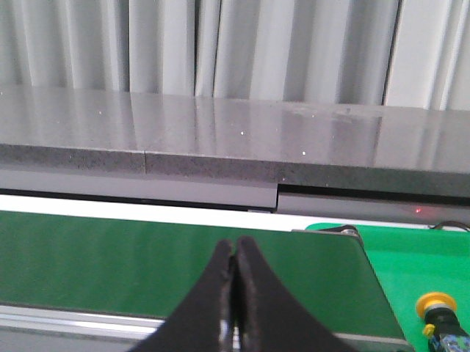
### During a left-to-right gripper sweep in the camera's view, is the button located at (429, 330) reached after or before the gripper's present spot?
After.

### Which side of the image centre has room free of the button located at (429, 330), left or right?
Left.

